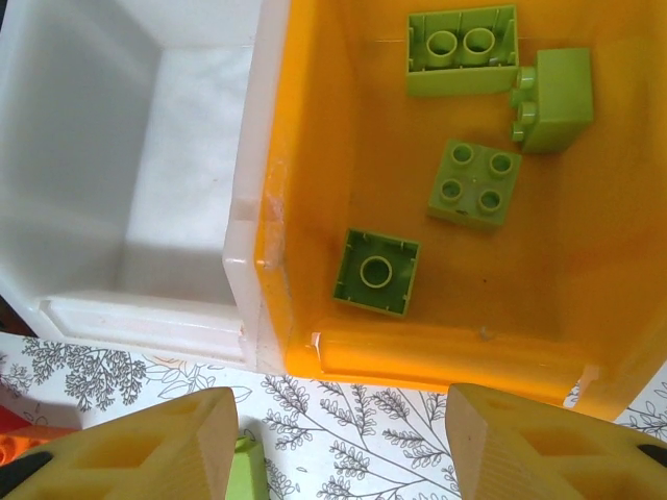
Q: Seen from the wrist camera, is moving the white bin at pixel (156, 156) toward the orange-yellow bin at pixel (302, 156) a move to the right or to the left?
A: Right
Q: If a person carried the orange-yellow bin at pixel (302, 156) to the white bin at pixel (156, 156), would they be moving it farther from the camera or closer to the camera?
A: Farther
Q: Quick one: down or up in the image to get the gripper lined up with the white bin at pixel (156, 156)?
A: Up
